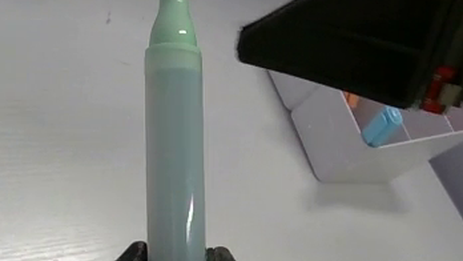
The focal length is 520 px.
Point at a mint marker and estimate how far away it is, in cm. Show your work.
Pixel: (174, 57)
Edges: (147, 168), (203, 168)
Size in the image = 203 − 147 = 56 px
Physical size ≈ 1.4 cm
Depth = focal length × physical size ÷ size in the image = 520 × 1.4 ÷ 56 = 13.0 cm
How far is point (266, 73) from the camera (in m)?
0.607
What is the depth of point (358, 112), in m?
0.562
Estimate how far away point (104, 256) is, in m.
0.359
